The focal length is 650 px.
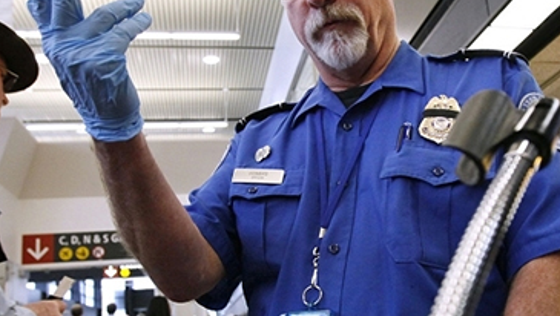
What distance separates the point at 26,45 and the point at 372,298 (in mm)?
1474

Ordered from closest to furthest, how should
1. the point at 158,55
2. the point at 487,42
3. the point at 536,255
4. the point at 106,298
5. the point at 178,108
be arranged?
the point at 536,255 → the point at 487,42 → the point at 158,55 → the point at 178,108 → the point at 106,298

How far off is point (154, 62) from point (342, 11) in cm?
1018

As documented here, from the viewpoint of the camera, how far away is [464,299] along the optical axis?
442 millimetres

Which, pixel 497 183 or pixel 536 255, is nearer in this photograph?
pixel 497 183

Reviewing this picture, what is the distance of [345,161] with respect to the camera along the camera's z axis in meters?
1.24

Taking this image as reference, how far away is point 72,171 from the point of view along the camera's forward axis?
9.08 metres

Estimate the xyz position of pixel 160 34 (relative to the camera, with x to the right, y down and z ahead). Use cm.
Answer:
(-176, -182, 962)

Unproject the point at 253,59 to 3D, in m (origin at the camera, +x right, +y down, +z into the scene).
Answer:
(-0.45, -1.74, 11.44)

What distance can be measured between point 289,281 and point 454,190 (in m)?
0.34

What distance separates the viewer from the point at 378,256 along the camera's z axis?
3.60 feet

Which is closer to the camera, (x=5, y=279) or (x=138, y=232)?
(x=138, y=232)

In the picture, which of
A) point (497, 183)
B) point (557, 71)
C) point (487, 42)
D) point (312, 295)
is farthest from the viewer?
point (557, 71)

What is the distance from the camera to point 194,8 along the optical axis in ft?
31.1

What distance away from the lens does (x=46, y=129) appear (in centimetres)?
1374

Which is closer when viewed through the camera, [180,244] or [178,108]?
[180,244]

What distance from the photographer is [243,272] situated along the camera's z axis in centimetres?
134

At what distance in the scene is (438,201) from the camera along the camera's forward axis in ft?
3.64

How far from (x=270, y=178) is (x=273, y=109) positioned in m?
0.26

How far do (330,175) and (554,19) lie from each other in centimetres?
287

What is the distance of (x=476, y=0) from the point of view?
11.7 ft

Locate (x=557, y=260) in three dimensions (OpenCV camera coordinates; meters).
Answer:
(0.41, 0.15, 0.95)

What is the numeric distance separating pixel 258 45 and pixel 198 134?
444cm
